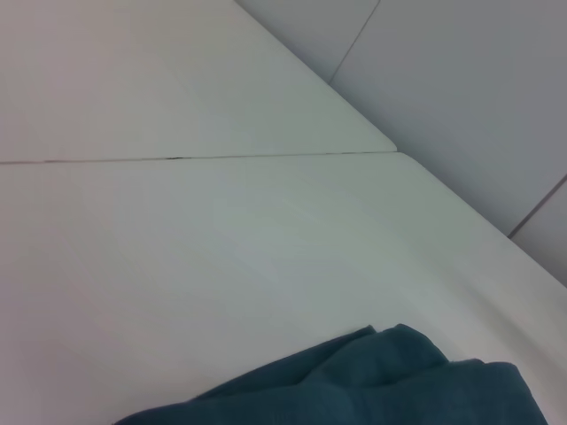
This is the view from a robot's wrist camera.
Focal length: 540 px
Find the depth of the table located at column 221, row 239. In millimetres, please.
408 millimetres.

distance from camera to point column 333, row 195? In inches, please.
22.7 inches.

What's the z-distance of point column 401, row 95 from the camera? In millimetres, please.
869 millimetres.

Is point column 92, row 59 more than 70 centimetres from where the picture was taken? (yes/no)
No.

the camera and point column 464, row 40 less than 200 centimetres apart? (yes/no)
Yes.

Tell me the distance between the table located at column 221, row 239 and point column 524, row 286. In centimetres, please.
42.1 centimetres.

